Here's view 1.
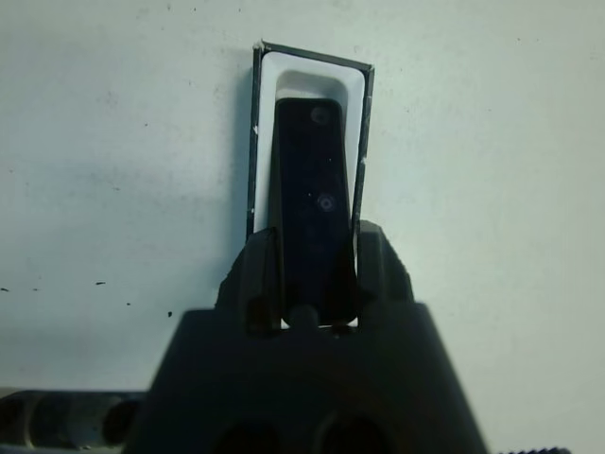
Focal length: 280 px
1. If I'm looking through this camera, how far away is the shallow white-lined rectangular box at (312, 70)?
11.0 cm
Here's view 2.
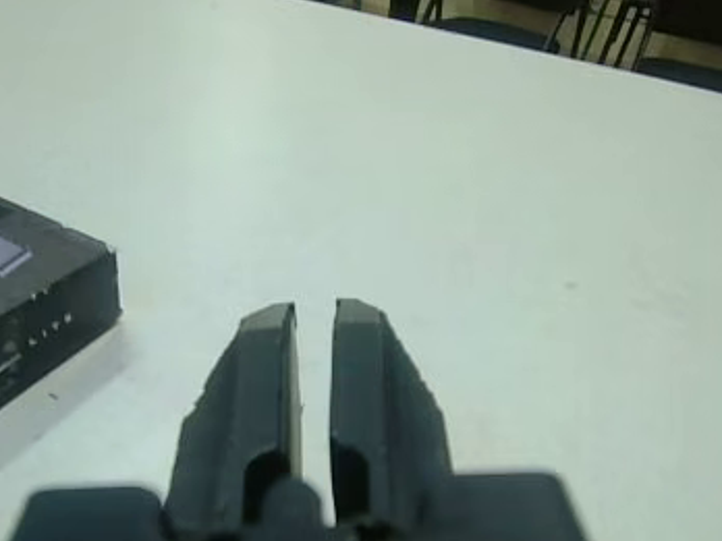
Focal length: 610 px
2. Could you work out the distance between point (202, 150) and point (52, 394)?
18.1 cm
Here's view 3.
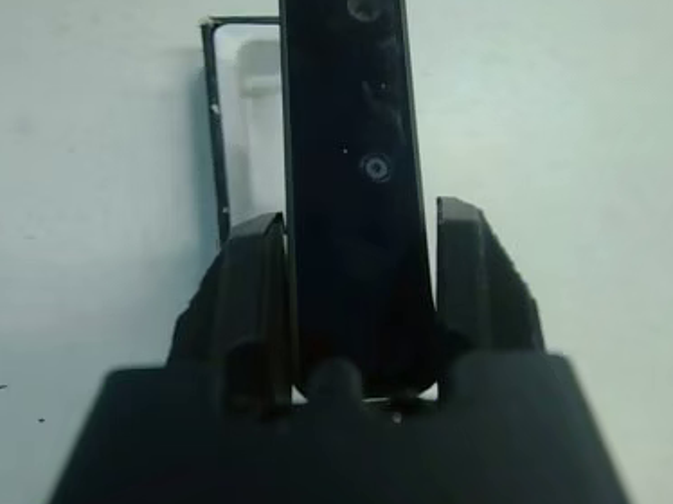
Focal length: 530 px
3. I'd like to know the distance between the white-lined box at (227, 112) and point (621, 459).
15.8 cm
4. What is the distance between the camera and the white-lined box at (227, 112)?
15.2 cm
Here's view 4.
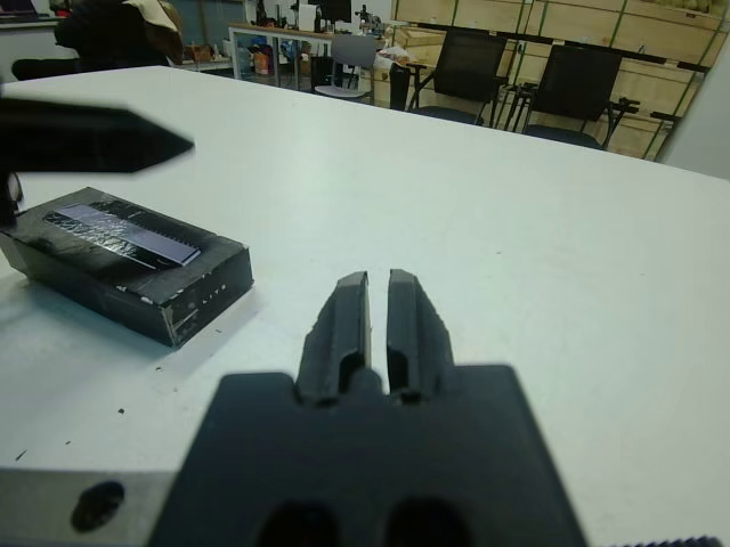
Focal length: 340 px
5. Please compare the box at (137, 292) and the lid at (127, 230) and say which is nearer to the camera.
The box
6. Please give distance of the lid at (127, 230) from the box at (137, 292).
4.9 cm
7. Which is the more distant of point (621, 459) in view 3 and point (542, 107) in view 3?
Point (542, 107) in view 3
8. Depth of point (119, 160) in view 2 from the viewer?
28.7 cm
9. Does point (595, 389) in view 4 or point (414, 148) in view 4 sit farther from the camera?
Point (414, 148) in view 4
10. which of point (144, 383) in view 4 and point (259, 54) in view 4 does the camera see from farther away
Point (259, 54) in view 4
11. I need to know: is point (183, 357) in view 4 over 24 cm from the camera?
Nope
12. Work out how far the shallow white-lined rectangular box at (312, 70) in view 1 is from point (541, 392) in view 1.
27.4 cm
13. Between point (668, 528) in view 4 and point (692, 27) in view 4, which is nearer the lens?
Point (668, 528) in view 4
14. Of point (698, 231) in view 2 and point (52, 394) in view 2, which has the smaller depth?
Point (52, 394) in view 2
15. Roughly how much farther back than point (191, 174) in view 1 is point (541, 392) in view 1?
8.9 cm
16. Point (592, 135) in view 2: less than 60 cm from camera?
Yep
